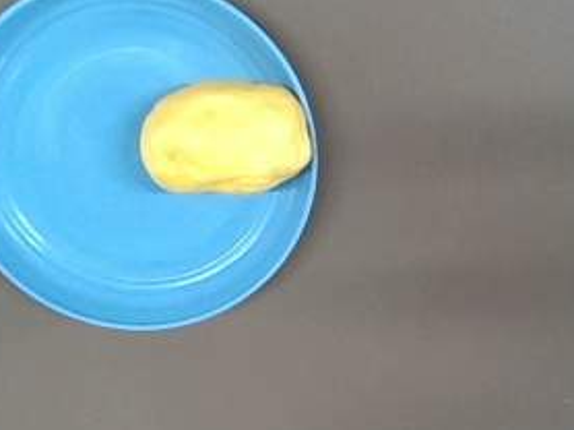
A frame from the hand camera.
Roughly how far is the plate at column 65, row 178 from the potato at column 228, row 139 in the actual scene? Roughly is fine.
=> 106 millimeters
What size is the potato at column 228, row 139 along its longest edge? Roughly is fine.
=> 89 millimeters
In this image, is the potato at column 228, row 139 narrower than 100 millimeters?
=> yes
